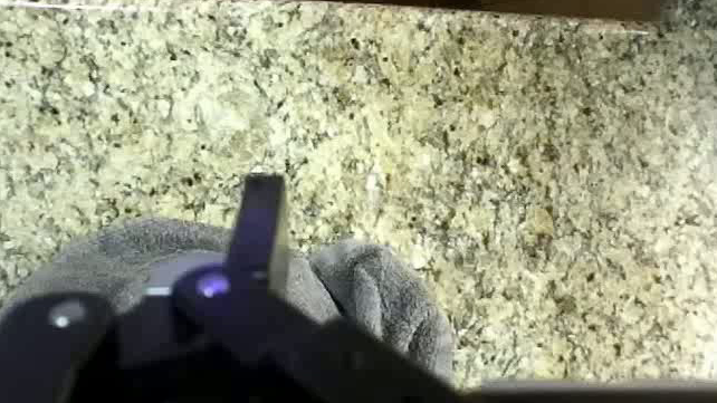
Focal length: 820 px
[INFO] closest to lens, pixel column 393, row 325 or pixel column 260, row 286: Pixel column 260, row 286
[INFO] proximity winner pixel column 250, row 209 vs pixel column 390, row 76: Pixel column 250, row 209
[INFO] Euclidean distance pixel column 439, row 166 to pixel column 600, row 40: 161 millimeters
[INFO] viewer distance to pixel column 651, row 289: 675 millimeters
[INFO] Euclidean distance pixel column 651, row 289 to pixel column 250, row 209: 596 millimeters
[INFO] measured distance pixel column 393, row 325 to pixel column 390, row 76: 187 millimeters
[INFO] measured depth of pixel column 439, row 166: 638 millimeters
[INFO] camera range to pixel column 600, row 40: 634 millimeters
